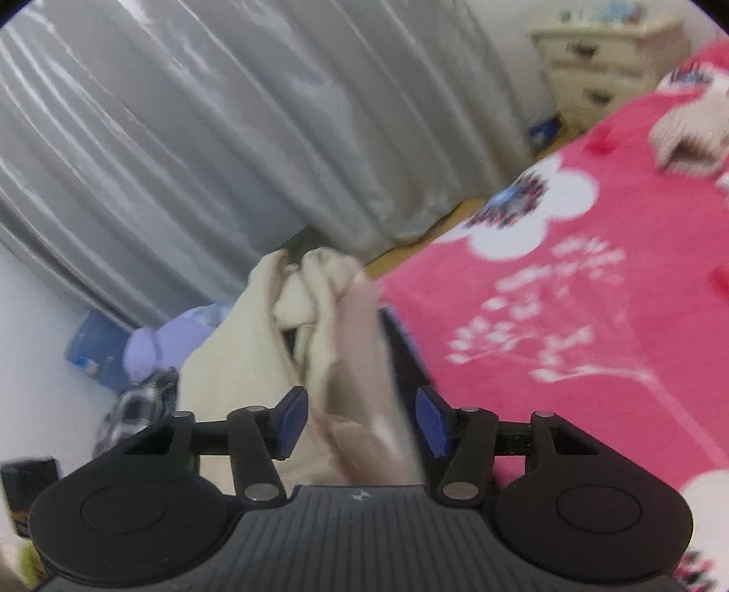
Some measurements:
**Along the viewing direction, how far away is the curtain @ (182,136)? Reply in plain English.**
The camera sees the curtain @ (182,136) at a depth of 91.2 centimeters.

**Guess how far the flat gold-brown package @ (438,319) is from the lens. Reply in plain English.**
I can't tell, because I don't see any flat gold-brown package.

